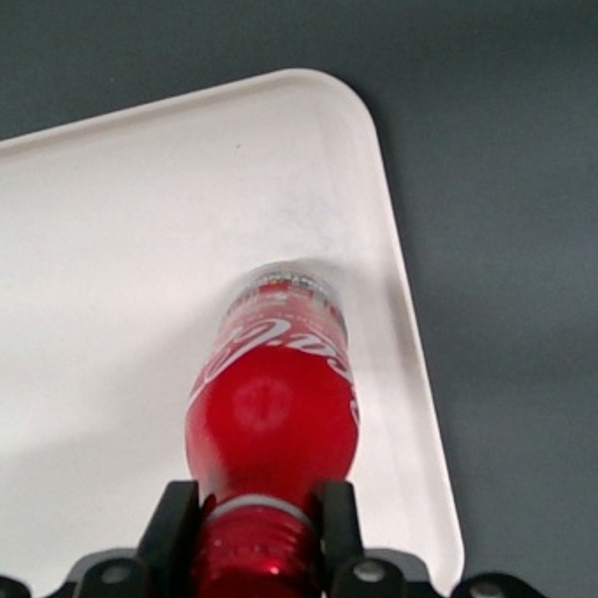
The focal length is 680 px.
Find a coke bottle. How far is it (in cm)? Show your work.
Pixel: (271, 410)
Opposite edges: (191, 467), (348, 470)
Span in the image = √((348 − 191)² + (470 − 467)²) = 157 px
Real span ≈ 3.9 cm
Depth = focal length × real span / span in the image = 680 × 3.9 / 157 = 16.9 cm
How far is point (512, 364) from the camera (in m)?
0.319
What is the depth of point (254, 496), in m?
0.138
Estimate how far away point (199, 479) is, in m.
0.164
